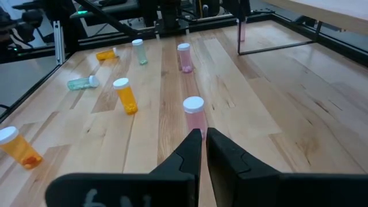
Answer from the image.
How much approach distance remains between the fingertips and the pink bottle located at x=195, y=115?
0.115 m.
